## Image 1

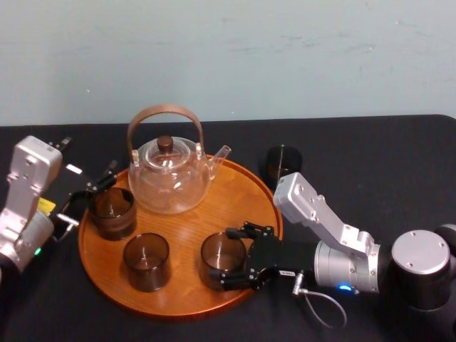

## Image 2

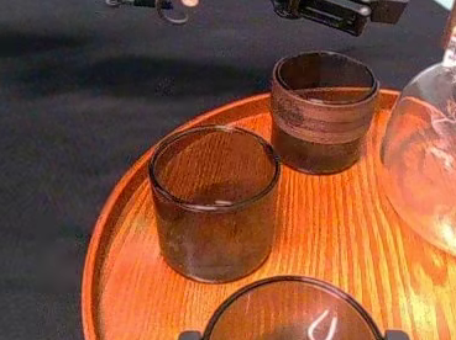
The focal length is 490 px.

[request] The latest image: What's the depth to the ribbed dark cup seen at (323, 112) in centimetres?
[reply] 29.8 centimeters
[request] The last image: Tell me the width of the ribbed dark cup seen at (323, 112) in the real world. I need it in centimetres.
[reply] 6.7 centimeters
